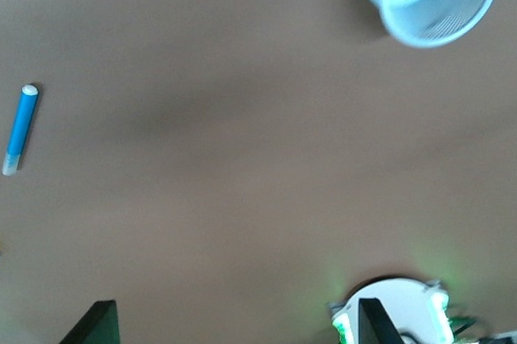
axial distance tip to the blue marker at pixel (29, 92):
29.7 centimeters
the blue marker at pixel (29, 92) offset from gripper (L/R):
24.6 centimeters left
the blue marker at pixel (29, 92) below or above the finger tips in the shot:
above
